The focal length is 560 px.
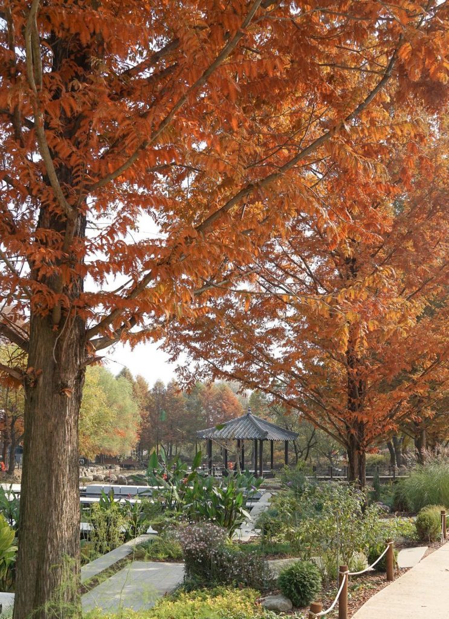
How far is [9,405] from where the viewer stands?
28.4 meters

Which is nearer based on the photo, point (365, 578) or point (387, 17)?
point (387, 17)

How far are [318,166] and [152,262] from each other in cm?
282

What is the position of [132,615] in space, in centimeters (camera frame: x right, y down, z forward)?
(-73, 243, 440)

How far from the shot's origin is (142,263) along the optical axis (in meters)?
3.99

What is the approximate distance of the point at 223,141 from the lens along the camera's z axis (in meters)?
3.81

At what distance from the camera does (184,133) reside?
3.70m

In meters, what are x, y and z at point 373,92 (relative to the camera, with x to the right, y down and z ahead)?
(1.02, -1.48, 3.79)

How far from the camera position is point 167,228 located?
5203mm

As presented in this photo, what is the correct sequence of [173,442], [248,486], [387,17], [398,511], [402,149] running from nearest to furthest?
[387,17] → [402,149] → [248,486] → [398,511] → [173,442]

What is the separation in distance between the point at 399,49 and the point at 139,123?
1.78 m

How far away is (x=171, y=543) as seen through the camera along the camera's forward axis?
800 centimetres

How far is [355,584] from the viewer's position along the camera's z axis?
6.38 metres

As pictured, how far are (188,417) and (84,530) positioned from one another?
5340cm

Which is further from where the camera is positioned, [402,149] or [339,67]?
[402,149]

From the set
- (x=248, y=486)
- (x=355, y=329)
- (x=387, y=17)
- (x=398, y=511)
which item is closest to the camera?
(x=387, y=17)

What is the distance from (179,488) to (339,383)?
347 cm

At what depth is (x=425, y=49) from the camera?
341 cm

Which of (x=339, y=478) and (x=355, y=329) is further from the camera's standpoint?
(x=339, y=478)

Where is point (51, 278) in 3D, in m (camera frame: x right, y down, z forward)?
(-1.40, -0.25, 4.50)

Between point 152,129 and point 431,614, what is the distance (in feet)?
16.7

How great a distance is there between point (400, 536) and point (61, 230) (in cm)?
824

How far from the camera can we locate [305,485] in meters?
10.7
